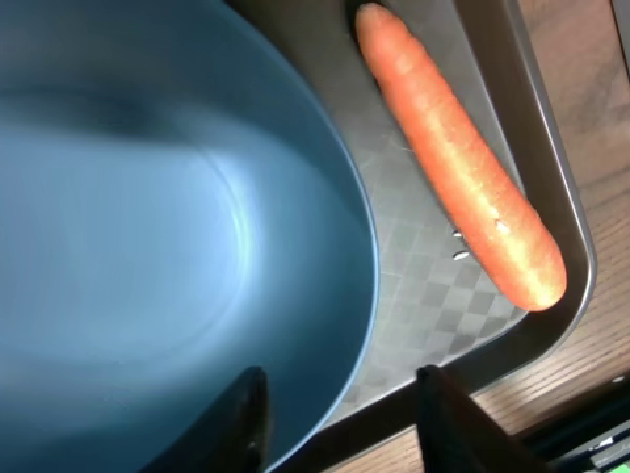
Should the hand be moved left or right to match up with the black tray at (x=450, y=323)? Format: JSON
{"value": "right"}
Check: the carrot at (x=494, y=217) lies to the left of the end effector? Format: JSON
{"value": false}
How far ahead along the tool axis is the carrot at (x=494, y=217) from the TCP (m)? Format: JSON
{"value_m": 0.073}
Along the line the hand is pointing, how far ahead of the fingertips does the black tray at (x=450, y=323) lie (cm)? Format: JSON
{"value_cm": 9.6}
